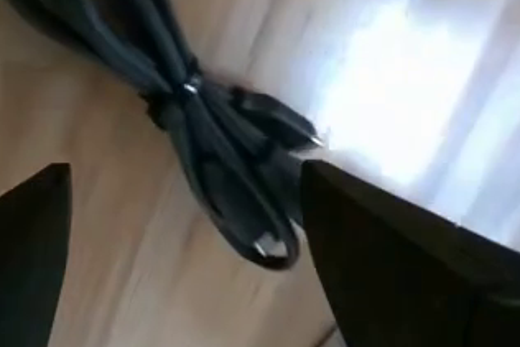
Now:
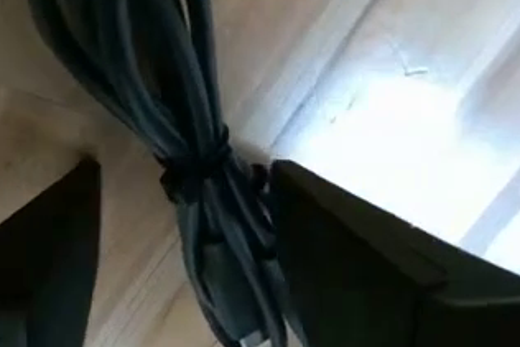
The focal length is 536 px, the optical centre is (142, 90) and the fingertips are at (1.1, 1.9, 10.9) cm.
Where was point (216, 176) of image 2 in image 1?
[196, 101]
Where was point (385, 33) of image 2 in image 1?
out of view
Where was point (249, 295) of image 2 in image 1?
[252, 201]
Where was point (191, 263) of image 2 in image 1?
[195, 183]
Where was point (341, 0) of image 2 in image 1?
out of view
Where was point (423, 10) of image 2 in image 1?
out of view
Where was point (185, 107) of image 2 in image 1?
[153, 46]
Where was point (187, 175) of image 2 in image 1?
[170, 105]
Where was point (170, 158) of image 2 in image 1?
[151, 94]
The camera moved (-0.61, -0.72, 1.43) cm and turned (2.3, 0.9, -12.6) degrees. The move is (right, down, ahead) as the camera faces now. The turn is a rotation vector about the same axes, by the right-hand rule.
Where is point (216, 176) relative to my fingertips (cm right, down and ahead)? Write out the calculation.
Same point in image 1: (196, 101)
Lens distortion: small
With the camera's turn undone = (196, 101) rotated by (-2.3, -0.9, 12.6) degrees = (182, 133)
Parallax in y = 133 − 176 = -43 px
Pixels from centre = 133 − 90 = 43 px
Depth = (focal length × move down − pixels from centre × move ahead) / parallax = (536 × (-0.72) − 43 × 1.43) / (-43) = (-385.92 − 61.49) / (-43) = -447.41 / (-43) = 10.4 cm
Right of the camera = (x − centre x) × depth / focal length = (216 − 142) × 10.4 / 536 = 1.4 cm
Down from the camera = (y − centre y) × depth / focal length = (176 − 90) × 10.4 / 536 = 1.7 cm
From the fingertips = (right, down, depth) − fingertips = (1.4, 1.7, 10.4) − (1.1, 1.9, 10.9) = (0.3, -0.2, -0.5) cm
Would closing now pinch that exact spot? yes
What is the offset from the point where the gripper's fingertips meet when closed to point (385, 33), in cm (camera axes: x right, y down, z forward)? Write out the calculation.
Same point in image 1: out of view, so can't triangulate
Depth ≈ 12.1 cm
Right of the camera = (x − centre x) × depth / focal length = (385 − 142) × 12.1 / 536 = 5.5 cm
Down from the camera = (y − centre y) × depth / focal length = (33 − 90) × 12.1 / 536 = -1.3 cm
From the fingertips = (right, down, depth) − fingertips = (5.5, -1.3, 12.1) − (1.1, 1.9, 10.9) = (4.4, -3.2, 1.2) cm
Would closing now pinch that exact spot? no
